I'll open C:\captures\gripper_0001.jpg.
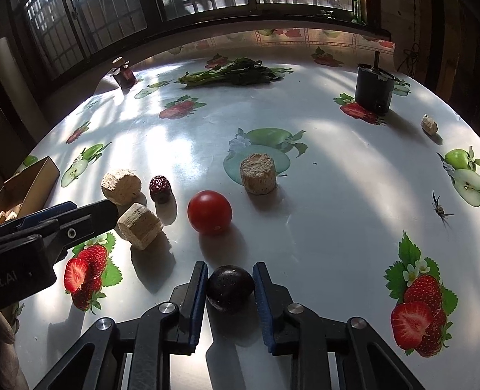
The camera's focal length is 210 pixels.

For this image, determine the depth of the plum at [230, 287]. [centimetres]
10
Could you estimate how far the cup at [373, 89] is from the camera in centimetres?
22
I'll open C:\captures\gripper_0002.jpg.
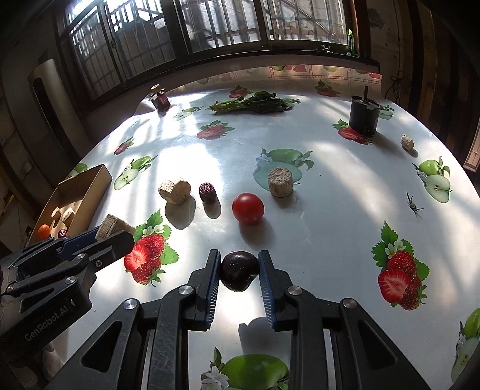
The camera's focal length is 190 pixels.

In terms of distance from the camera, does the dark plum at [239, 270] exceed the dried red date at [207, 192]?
no
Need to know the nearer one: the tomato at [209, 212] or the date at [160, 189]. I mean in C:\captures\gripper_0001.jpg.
tomato
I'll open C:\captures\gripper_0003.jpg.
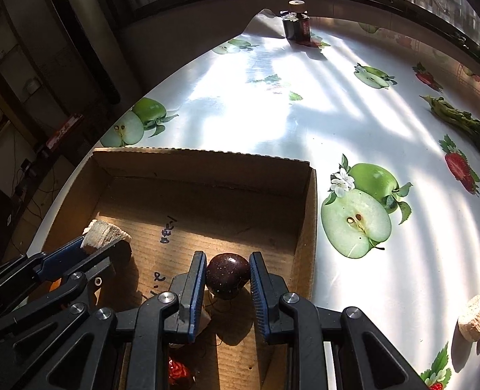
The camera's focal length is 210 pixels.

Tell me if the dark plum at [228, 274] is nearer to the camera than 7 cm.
no
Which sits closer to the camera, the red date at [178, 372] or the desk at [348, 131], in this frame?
red date
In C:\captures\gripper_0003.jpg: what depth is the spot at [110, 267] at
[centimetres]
10
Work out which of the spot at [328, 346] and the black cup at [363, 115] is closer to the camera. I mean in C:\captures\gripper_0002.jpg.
spot at [328, 346]
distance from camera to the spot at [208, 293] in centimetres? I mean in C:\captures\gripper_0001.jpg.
10
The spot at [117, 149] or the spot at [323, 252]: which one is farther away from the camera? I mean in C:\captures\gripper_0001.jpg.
spot at [117, 149]
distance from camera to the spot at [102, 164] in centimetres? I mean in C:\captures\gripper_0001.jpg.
23
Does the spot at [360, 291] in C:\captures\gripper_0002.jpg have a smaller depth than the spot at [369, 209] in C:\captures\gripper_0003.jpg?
yes
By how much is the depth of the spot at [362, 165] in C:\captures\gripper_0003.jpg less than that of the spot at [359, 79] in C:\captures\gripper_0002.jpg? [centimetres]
20
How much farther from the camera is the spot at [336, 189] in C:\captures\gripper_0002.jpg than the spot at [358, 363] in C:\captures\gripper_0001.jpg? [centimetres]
15
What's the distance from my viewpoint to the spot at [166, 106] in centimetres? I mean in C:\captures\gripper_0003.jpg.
25
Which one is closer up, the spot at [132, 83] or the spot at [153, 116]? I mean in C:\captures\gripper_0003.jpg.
spot at [153, 116]
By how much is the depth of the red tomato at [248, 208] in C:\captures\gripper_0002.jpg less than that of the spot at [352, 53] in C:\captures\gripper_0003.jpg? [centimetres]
14
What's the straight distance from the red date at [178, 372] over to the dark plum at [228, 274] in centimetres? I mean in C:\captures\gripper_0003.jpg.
7
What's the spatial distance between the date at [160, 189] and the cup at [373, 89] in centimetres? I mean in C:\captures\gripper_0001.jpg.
29
